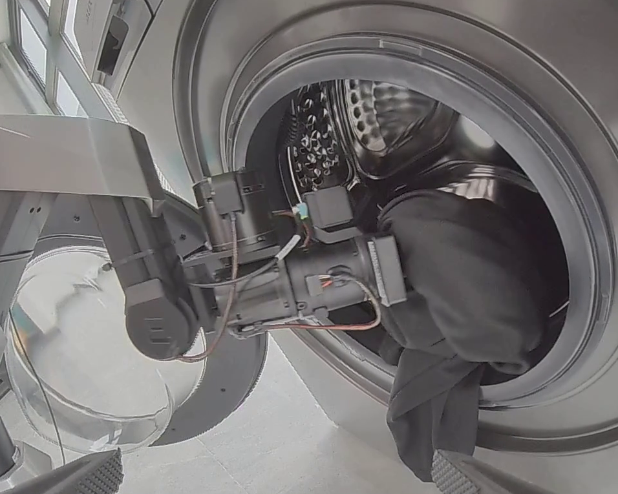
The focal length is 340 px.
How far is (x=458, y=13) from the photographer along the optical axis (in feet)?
0.40

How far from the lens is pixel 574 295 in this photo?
156 mm

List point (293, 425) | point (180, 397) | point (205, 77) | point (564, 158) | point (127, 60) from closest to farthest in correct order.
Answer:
point (564, 158), point (205, 77), point (127, 60), point (180, 397), point (293, 425)

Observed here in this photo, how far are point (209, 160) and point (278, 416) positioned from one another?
645mm

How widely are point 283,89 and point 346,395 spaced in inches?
16.95

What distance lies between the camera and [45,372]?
0.35 m

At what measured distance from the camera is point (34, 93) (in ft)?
9.32

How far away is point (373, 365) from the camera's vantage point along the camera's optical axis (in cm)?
37.2

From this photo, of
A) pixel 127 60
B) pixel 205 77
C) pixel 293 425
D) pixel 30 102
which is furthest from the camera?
pixel 30 102

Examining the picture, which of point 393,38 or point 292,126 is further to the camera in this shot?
point 292,126

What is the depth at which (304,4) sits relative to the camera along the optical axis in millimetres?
161

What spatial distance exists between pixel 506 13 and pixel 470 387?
0.893 feet

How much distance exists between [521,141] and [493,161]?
34.7 centimetres

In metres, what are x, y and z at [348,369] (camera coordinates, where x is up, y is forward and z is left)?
(-0.156, 0.413, -0.052)

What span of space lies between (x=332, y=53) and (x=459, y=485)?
19.5 cm

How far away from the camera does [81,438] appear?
345mm

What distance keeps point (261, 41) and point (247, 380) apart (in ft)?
1.34

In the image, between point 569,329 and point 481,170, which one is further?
point 481,170

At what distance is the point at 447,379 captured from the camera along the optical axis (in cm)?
27.2

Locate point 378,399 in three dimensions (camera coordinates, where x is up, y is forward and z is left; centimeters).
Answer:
(-19.7, 41.0, -9.4)

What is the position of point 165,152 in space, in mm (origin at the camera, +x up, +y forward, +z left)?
(116, 373, 167)

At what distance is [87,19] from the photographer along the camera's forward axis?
0.895ft

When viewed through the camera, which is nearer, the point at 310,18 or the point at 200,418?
the point at 310,18
